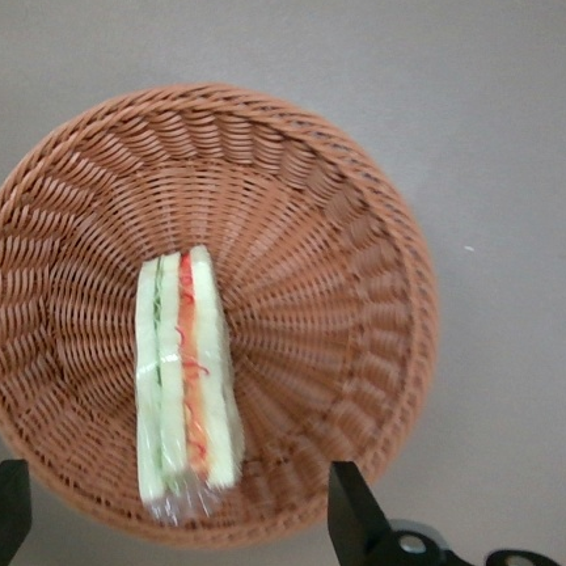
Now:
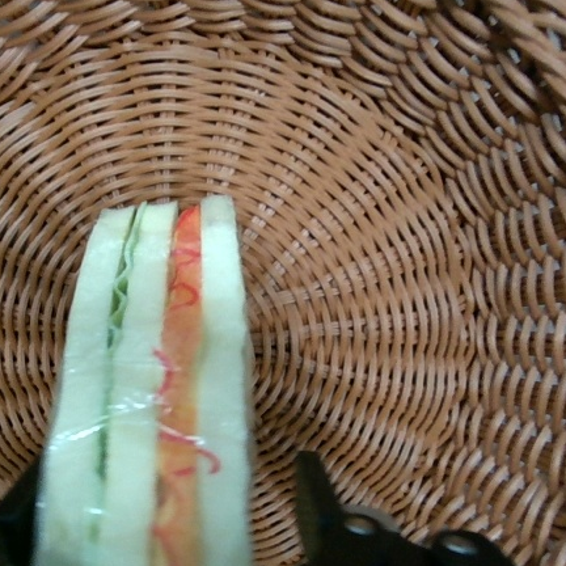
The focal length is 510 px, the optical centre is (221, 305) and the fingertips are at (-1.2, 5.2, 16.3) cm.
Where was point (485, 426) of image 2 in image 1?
[372, 340]
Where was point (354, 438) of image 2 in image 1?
[300, 359]
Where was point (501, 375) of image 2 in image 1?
[373, 310]
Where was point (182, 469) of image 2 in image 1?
[192, 375]
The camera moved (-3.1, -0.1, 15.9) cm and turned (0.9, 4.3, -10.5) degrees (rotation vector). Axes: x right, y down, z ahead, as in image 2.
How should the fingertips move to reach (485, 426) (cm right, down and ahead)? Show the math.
Same point in image 1: (372, 340)
Lens distortion: small
Corrected for the turn = (372, 340) rotated by (-0.9, -4.3, 10.5) degrees = (322, 370)
Shift in x = 322 - 485 = -163 px
Pixels from centre = 322 - 221 = 101 px
Depth = (focal length * move right - pixels from centre * move ahead) / shift = (510 * (-3.1) - 101 * 15.9) / (-163) = (-1581 - 1605.9) / (-163) = -3186.9 / (-163) = 19.6 cm
Right of the camera ~ 10.3 cm
Down from the camera ~ 4.7 cm
Offset = (right, down, depth) - fingertips = (10.3, 4.7, 19.6) - (-1.2, 5.2, 16.3) = (11.5, -0.5, 3.3) cm
Between the fingers? no
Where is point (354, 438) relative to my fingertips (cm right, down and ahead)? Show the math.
Same point in image 1: (300, 359)
Lens distortion: small
Corrected for the turn = (300, 359) rotated by (-0.9, -4.3, 10.5) degrees = (250, 377)
Shift in x = 250 - 354 = -104 px
Pixels from centre = 250 - 221 = 29 px
Depth = (focal length * move right - pixels from centre * move ahead) / shift = (510 * (-3.1) - 29 * 15.9) / (-104) = (-1581 - 461.1) / (-104) = -2042.1 / (-104) = 19.6 cm
Right of the camera = (x - centre x) * depth / focal length = (354 - 221) * 19.6 / 510 = 5.1 cm
Down from the camera = (y - centre y) * depth / focal length = (438 - 305) * 19.6 / 510 = 5.1 cm
Offset = (right, down, depth) - fingertips = (5.1, 5.1, 19.6) - (-1.2, 5.2, 16.3) = (6.3, -0.1, 3.3) cm
Between the fingers? no
